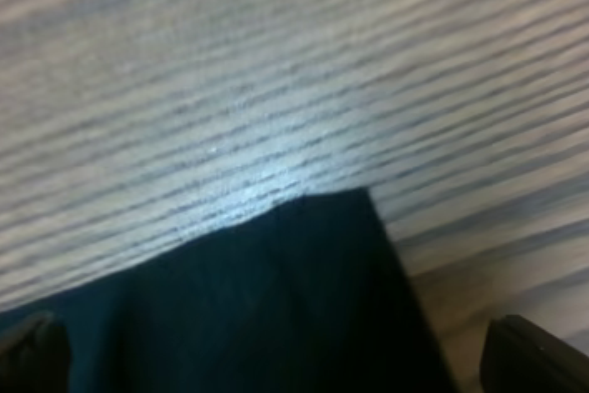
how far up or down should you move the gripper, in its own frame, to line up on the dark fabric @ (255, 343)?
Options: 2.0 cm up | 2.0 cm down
2.0 cm down
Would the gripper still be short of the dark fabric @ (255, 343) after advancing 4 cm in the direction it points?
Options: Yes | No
No
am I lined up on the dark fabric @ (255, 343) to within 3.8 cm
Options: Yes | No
Yes
